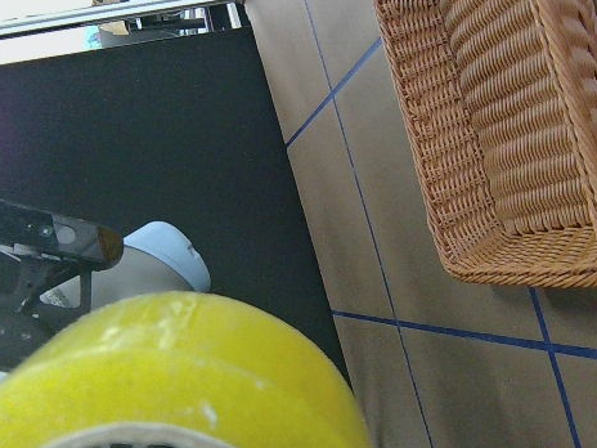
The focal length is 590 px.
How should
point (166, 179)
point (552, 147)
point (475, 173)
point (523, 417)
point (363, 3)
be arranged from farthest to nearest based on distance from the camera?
point (166, 179) > point (363, 3) > point (523, 417) > point (475, 173) > point (552, 147)

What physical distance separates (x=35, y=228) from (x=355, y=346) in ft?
3.209

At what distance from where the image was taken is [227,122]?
1408 millimetres

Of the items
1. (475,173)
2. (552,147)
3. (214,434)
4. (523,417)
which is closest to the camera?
(214,434)

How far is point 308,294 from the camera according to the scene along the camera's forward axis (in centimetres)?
140.8

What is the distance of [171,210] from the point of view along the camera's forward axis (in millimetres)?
1367

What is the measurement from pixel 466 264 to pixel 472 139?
127 mm

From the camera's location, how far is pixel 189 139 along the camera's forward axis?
1.387 meters

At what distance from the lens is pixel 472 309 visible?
73.3 centimetres

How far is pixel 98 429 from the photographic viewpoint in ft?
0.353

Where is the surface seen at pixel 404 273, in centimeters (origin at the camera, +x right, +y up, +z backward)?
(16.1, -7.5, -90.8)

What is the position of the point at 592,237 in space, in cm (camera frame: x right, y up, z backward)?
(23.0, -1.0, -46.6)

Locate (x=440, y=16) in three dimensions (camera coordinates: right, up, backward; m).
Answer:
(0.146, 0.214, -0.605)

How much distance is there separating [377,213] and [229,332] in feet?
2.745

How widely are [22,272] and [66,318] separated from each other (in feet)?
0.127

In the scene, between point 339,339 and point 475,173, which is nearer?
point 475,173

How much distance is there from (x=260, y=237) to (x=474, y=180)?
0.841 meters

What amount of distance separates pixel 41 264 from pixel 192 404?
0.949 ft

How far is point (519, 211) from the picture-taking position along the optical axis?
56.4 cm

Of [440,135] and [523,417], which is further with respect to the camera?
[523,417]

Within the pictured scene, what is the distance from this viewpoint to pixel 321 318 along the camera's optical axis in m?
1.408

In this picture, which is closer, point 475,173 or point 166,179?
point 475,173

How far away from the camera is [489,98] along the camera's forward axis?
56.2 centimetres
